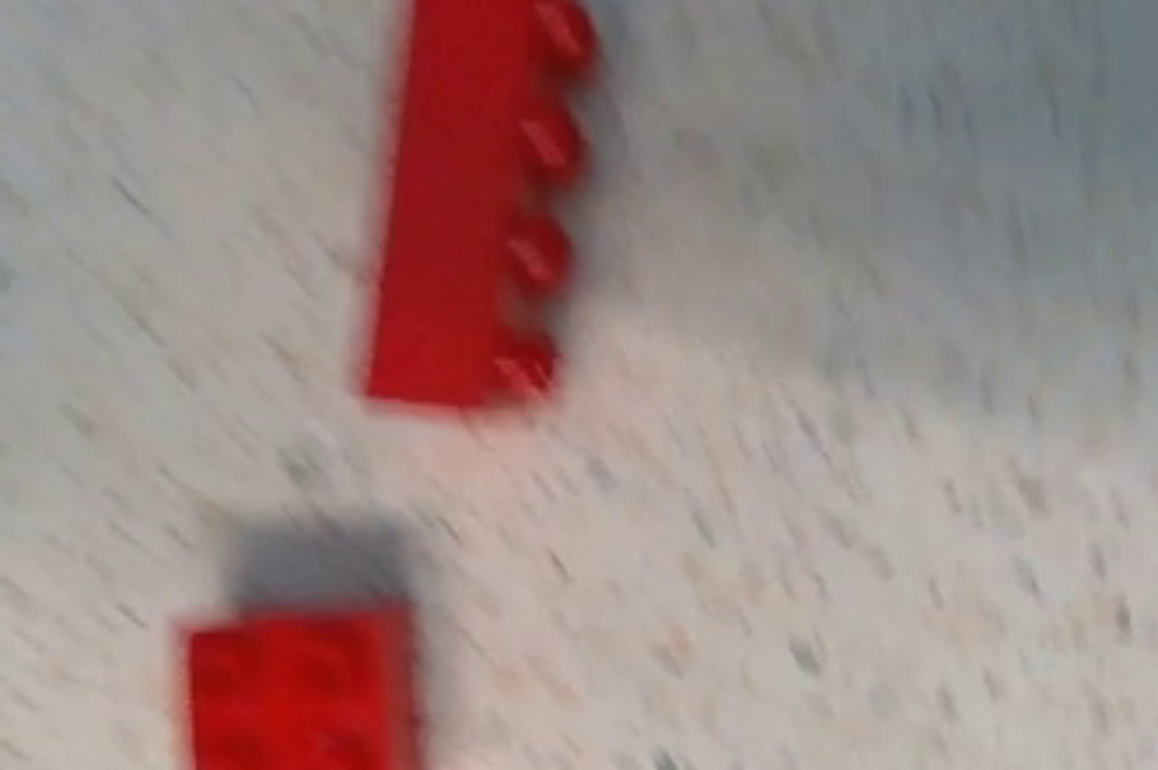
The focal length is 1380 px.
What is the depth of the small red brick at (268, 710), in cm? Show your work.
True size ≈ 3.4 cm
Edge pixels: (185, 716), (422, 699)
Size in the image = √((422 - 185)² + (716 - 699)²) = 238 px
Depth = focal length · true size / size in the image = 1380 · 3.4 / 238 = 19.7 cm
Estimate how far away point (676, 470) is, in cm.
20.7
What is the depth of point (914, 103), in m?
0.204
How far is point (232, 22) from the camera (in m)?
0.224
